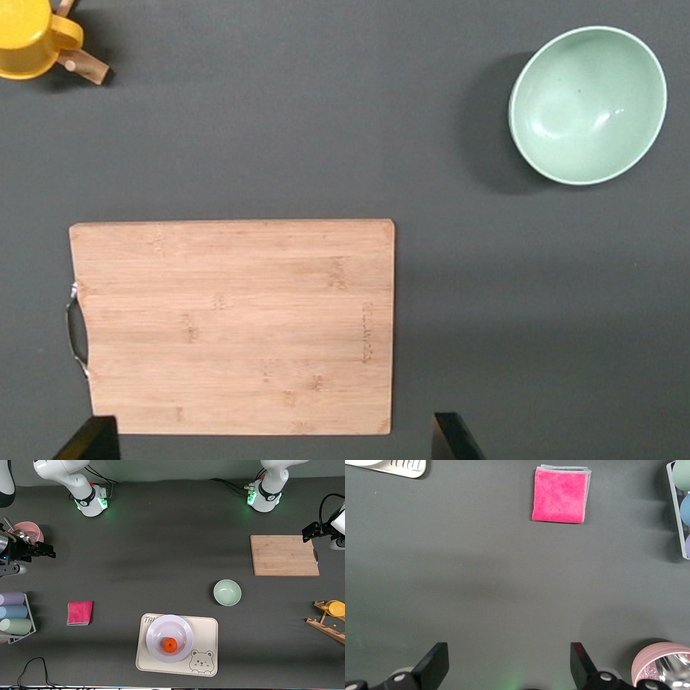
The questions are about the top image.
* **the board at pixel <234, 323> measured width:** 32.6 centimeters
